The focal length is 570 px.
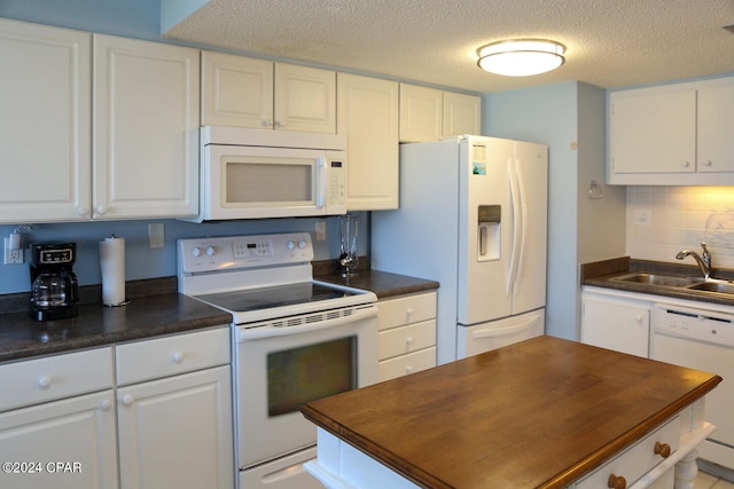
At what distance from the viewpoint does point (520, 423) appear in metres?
1.40

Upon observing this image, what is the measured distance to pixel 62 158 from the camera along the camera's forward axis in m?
2.27

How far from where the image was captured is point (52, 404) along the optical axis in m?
1.97

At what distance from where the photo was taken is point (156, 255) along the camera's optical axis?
279 cm

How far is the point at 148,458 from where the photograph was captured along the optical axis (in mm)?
2209

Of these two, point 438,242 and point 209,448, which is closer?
point 209,448

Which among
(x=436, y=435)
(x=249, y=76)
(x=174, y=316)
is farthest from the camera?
(x=249, y=76)

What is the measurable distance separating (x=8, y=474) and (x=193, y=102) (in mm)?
1623

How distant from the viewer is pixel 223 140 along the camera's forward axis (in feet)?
8.39

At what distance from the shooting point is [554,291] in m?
3.61

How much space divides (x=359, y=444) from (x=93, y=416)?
49.0 inches

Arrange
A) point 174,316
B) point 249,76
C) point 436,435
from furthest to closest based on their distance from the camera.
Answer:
point 249,76 → point 174,316 → point 436,435

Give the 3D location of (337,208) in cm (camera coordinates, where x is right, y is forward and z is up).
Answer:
(-15, 299, 19)

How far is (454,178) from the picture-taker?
3113 mm

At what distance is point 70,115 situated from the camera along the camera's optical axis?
228 centimetres

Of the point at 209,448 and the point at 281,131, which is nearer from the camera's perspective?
the point at 209,448

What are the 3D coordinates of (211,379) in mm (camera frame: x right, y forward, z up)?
(-637, 2344, -555)

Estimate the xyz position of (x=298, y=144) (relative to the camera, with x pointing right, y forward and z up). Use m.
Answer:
(-0.33, 2.80, 0.49)

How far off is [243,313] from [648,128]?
2708mm

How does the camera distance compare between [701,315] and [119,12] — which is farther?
[701,315]

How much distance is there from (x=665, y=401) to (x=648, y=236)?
8.51 feet

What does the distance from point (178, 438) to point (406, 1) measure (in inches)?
75.2

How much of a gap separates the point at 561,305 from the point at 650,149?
1.10m
